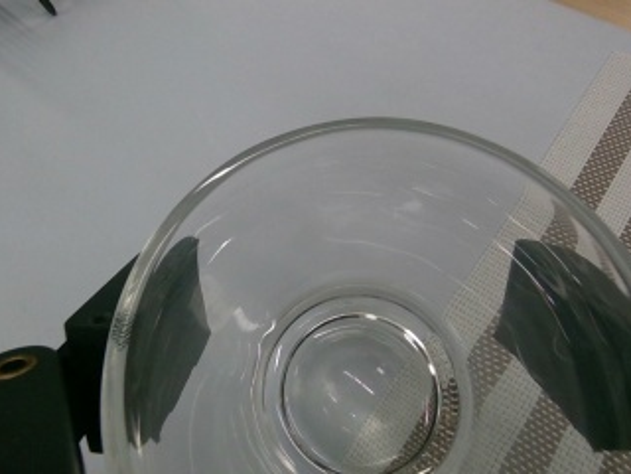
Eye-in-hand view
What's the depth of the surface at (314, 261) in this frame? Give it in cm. Somewhere near 14.9 cm.
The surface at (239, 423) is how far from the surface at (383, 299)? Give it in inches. ~2.3 in
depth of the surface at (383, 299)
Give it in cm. 14.2 cm from the camera.
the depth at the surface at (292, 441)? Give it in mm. Somewhere near 119 mm.
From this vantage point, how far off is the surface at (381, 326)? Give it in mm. Close to 136 mm.
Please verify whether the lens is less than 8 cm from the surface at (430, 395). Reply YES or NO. NO.
